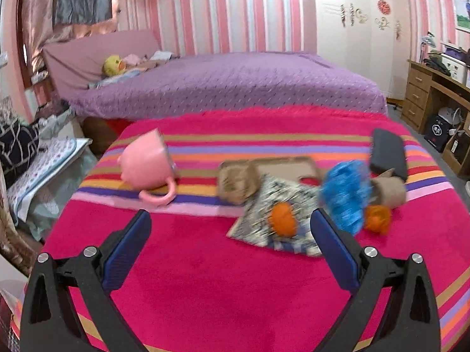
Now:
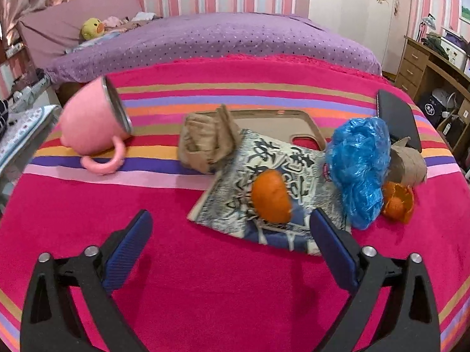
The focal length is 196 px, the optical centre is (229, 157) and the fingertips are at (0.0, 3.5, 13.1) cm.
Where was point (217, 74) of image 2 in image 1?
[239, 127]
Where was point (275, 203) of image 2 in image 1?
[284, 223]
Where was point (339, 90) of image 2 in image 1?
[338, 134]
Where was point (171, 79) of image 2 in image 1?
[203, 130]
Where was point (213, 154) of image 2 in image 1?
[245, 192]
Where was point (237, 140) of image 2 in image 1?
[260, 182]
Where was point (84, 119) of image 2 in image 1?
[140, 162]
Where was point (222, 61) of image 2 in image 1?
[243, 115]
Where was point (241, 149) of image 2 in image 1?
[262, 188]
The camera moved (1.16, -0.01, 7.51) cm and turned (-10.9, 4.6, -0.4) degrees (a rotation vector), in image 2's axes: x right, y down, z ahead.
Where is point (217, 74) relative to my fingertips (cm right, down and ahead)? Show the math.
Same point in image 1: (239, 127)
Lens distortion: too large to triangulate
Depth by eye ≈ 28.4 cm
Right of the camera ≈ -2.0 cm
Down from the camera ≈ -12.8 cm
Offset = (right, down, depth) - fingertips = (-2.0, -12.8, 28.4) - (0.0, 3.5, 13.1) = (-2.0, -16.3, 15.3) cm
Is that point where the fingertips would close? no
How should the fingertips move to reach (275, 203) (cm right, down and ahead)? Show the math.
Same point in image 1: (284, 223)
Lens distortion: too large to triangulate
Depth by eye ≈ 12.5 cm
Right of the camera ≈ 3.0 cm
Down from the camera ≈ 3.1 cm
Offset = (right, down, depth) - fingertips = (3.0, 3.1, 12.5) - (0.0, 3.5, 13.1) = (3.0, -0.4, -0.6) cm
Is that point where the fingertips would close? maybe
